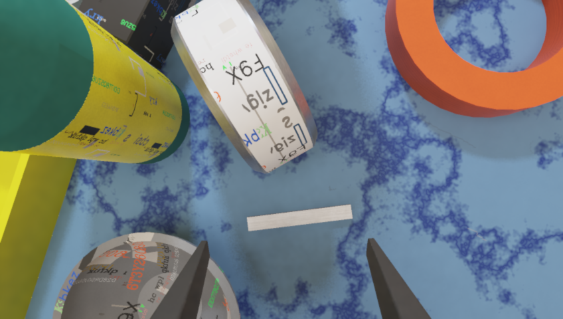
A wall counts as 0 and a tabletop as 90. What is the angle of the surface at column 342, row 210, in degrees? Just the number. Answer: 90
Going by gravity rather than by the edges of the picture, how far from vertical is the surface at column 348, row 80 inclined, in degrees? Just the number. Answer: 90
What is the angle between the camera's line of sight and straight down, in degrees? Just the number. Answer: 4
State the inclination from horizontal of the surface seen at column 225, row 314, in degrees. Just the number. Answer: 54
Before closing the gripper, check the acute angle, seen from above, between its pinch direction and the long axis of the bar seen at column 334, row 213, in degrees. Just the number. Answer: 6
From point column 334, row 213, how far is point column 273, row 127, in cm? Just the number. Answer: 8.6
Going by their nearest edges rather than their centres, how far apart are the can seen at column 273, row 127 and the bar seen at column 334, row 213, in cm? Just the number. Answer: 3.3
